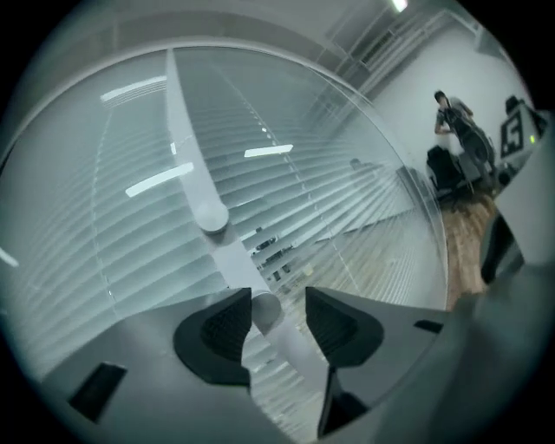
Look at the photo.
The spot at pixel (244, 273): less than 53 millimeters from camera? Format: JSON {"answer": false}
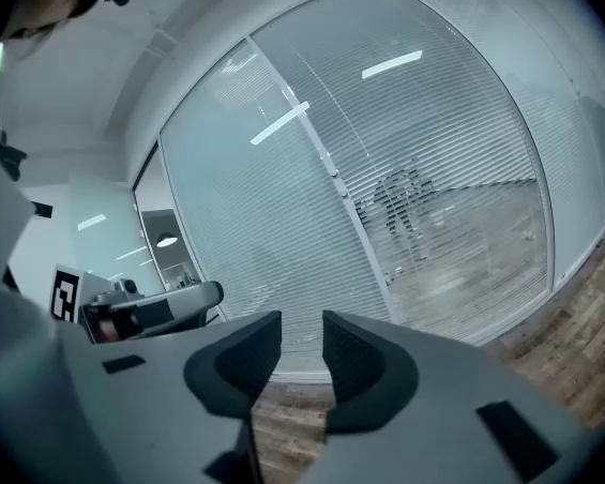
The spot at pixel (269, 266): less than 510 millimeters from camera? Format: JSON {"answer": false}
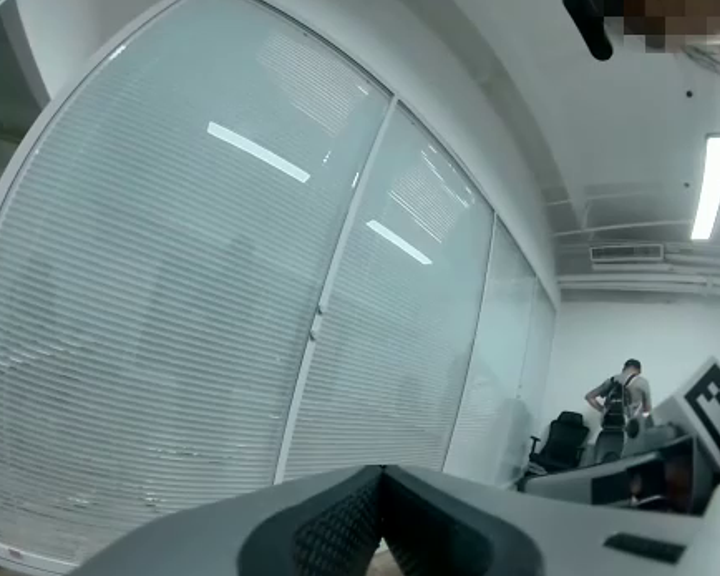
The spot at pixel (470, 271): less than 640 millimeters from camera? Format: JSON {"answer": false}
